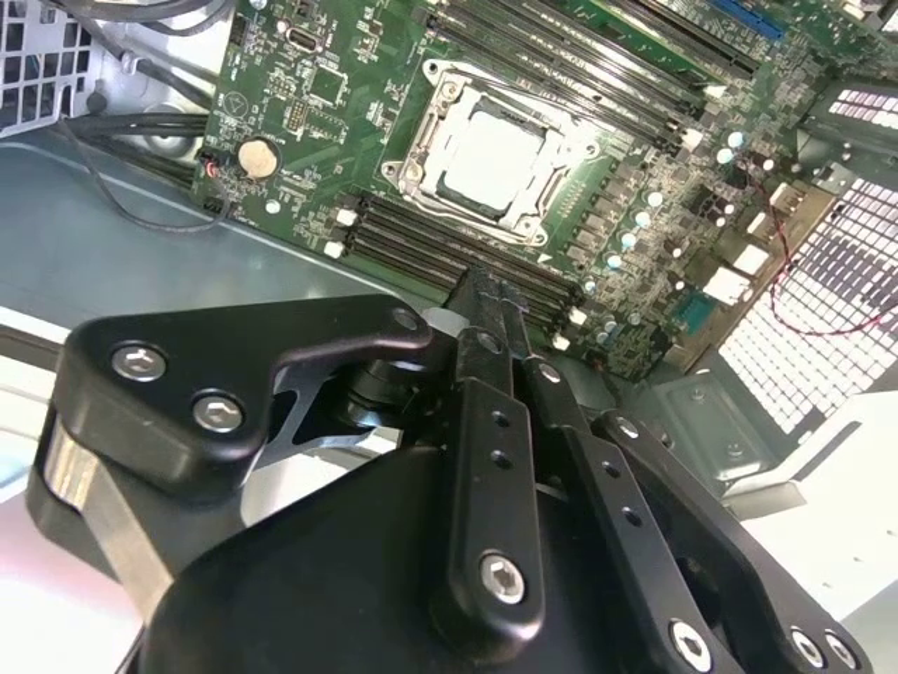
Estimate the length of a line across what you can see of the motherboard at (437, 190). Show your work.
Actual size ~ 33.9 cm
Endpoints: (194, 190), (818, 190)
Size in the image = 818 - 194 = 624 px
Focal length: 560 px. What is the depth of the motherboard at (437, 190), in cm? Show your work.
Distance = focal length * actual size / size in the image = 560 * 33.9 / 624 = 30.4 cm
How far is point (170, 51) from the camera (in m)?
0.285
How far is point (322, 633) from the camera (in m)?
0.054
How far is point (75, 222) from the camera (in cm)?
25.2
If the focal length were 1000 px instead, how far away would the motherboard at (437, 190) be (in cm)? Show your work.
Distance = focal length * actual size / size in the image = 1000 * 33.9 / 624 = 54.3 cm
